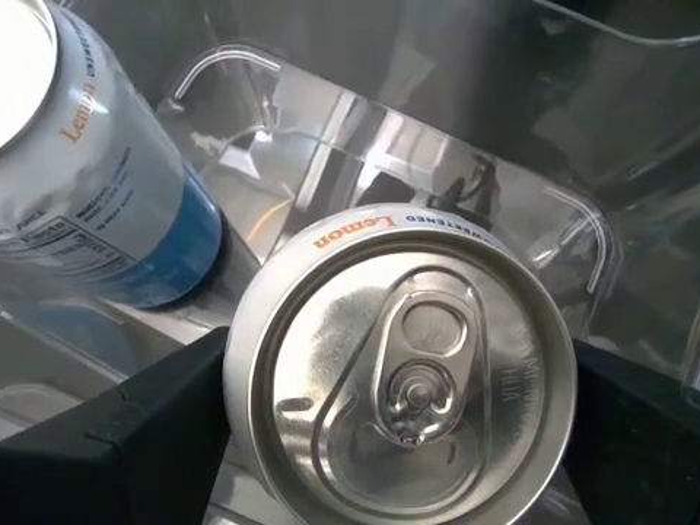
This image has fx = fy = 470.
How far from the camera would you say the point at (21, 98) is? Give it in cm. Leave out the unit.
9.7

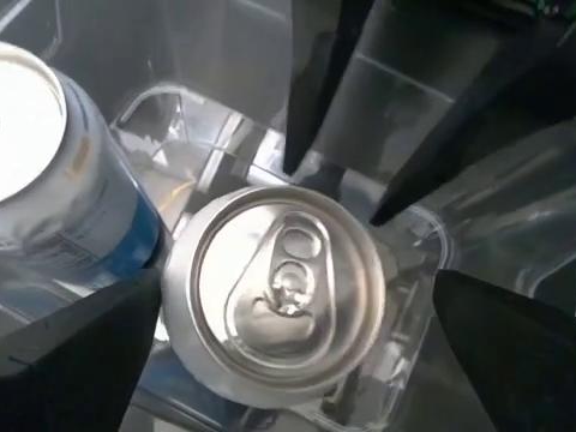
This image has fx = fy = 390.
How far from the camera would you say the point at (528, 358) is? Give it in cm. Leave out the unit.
7.7

